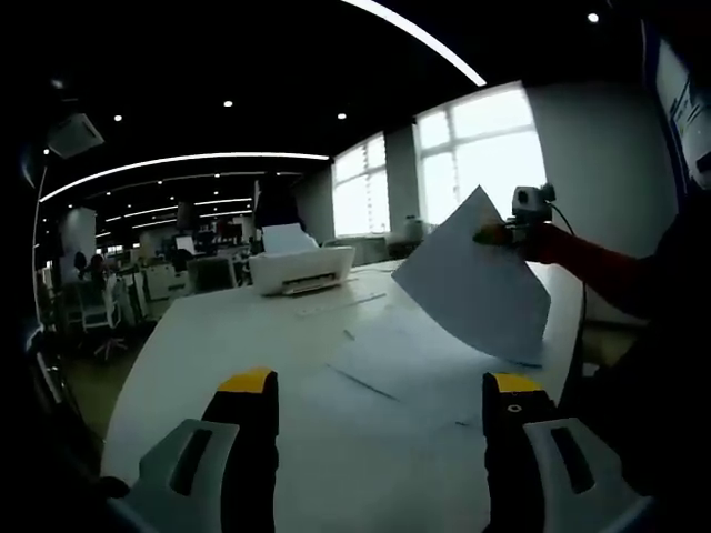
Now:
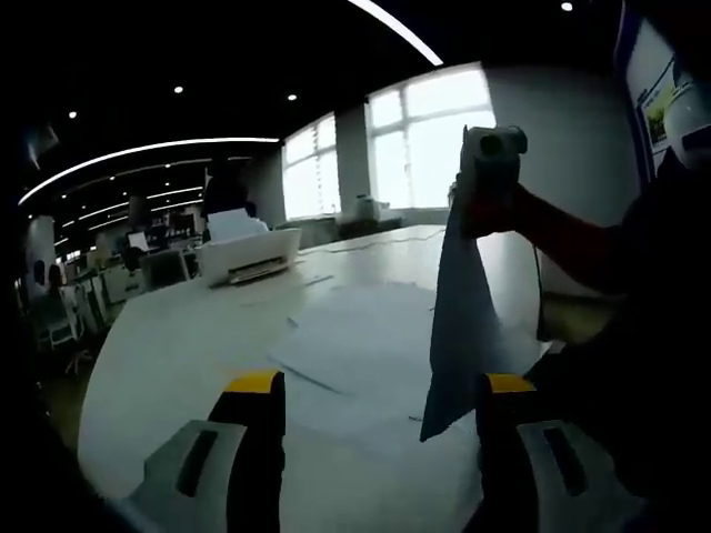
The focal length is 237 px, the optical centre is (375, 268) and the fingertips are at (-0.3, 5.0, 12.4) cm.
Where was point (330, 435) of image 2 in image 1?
[384, 436]
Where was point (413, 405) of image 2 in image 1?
[460, 412]
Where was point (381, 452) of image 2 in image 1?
[428, 451]
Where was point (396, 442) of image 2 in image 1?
[440, 444]
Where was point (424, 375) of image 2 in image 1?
[472, 386]
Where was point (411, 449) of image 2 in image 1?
[452, 450]
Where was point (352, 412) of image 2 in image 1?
[405, 416]
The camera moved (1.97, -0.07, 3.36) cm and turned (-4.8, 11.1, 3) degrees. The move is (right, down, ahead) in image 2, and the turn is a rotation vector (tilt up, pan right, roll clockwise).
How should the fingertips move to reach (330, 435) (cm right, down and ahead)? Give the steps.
In image 1: (384, 436)
Lens distortion: too large to triangulate
Depth ≈ 17.3 cm
Right of the camera ≈ -4.1 cm
Down from the camera ≈ 15.3 cm
Offset = (right, down, depth) - fingertips = (-4.1, 15.3, 17.3) - (-0.3, 5.0, 12.4) = (-3.8, 10.3, 4.9) cm
Between the fingers? no
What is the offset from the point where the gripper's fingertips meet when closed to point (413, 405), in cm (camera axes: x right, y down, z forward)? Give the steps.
In image 1: (460, 412)
Lens distortion: too large to triangulate
Depth ≈ 20.6 cm
Right of the camera ≈ 3.8 cm
Down from the camera ≈ 13.8 cm
Offset = (right, down, depth) - fingertips = (3.8, 13.8, 20.6) - (-0.3, 5.0, 12.4) = (4.1, 8.8, 8.2) cm
Between the fingers? no
